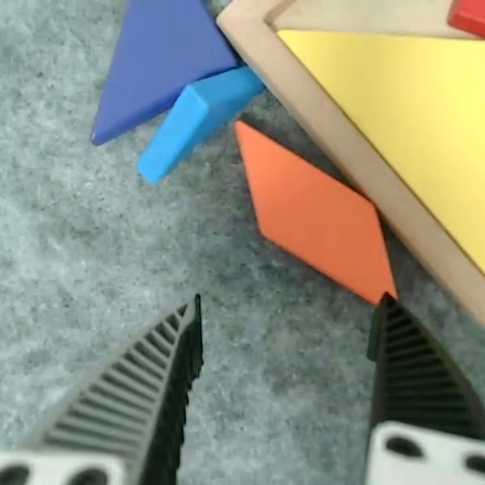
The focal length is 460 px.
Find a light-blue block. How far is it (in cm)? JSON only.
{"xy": [212, 100], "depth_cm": 12.3}
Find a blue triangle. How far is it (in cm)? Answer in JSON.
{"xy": [172, 45], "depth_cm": 13.4}
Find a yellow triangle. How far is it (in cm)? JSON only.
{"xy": [430, 100], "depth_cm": 13.2}
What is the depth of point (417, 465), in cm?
6.7
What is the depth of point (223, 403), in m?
0.147
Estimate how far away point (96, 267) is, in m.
0.148
